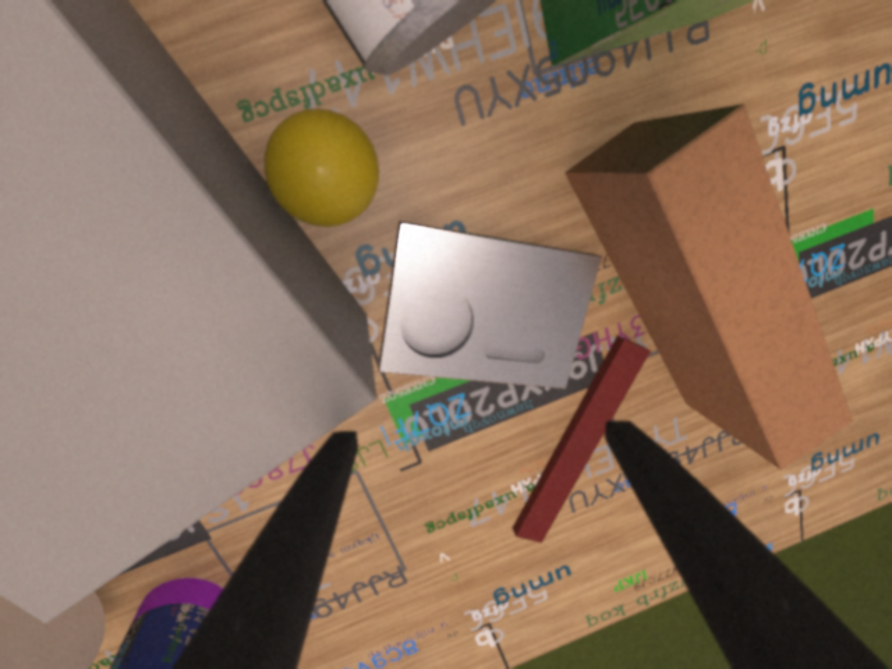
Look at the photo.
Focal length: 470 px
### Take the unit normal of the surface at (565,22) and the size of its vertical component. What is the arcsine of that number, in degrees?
0

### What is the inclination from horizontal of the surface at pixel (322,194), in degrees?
23

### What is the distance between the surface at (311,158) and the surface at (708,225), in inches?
5

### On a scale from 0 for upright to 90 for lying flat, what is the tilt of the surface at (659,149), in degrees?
0

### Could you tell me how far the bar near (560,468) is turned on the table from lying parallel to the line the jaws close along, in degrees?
63

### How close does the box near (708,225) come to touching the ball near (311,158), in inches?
3

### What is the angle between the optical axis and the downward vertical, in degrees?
22

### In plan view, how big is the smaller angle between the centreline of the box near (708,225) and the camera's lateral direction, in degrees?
56

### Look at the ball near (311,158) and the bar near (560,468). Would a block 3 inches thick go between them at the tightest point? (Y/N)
Y

